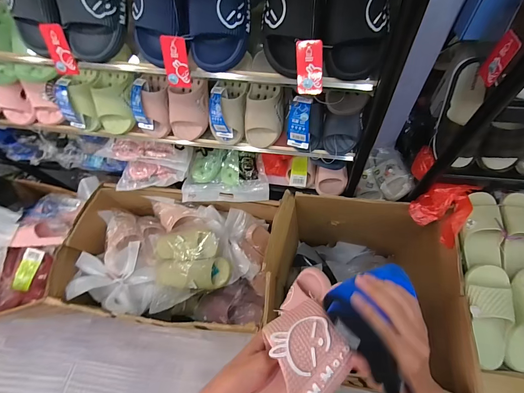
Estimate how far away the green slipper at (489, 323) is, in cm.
66.6
